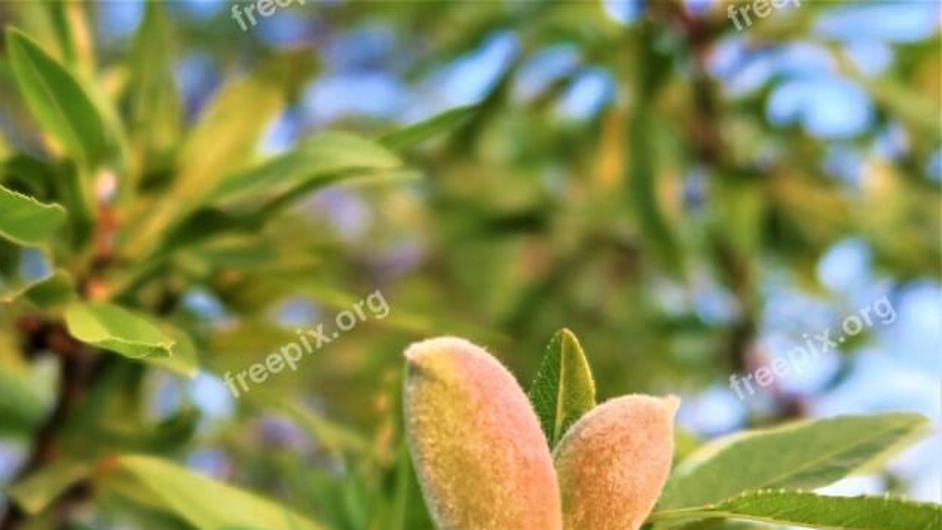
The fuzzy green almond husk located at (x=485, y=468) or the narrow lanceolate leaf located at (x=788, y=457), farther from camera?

the narrow lanceolate leaf

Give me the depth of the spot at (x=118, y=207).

Roughly 314 millimetres.

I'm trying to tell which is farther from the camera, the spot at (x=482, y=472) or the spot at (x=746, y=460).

The spot at (x=746, y=460), by depth.

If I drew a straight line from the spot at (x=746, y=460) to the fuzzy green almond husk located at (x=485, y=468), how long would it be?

About 57 millimetres.

